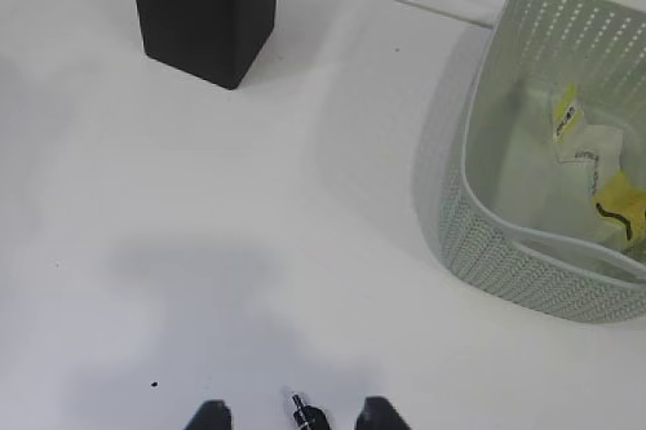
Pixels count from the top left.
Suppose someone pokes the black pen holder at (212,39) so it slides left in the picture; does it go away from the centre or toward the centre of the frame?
away from the centre
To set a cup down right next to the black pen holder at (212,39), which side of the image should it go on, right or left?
left
